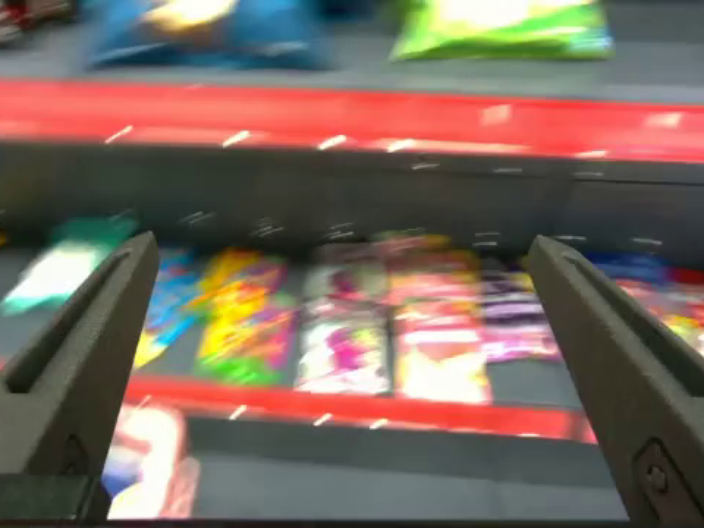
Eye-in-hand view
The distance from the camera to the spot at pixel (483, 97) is 356 millimeters.
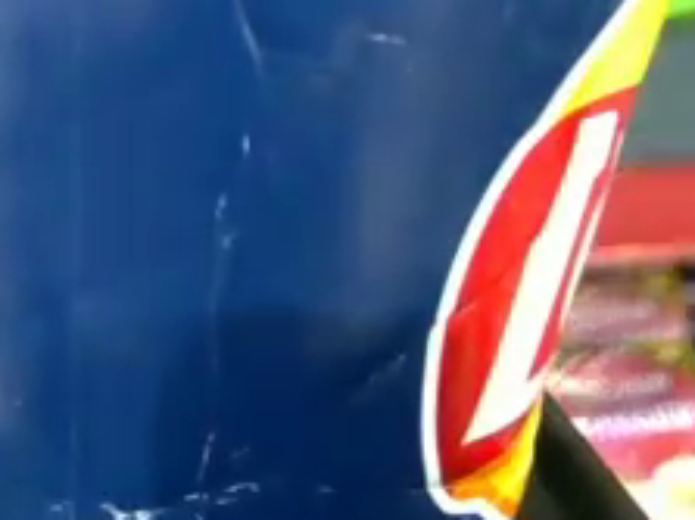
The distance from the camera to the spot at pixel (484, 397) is 65 millimeters.
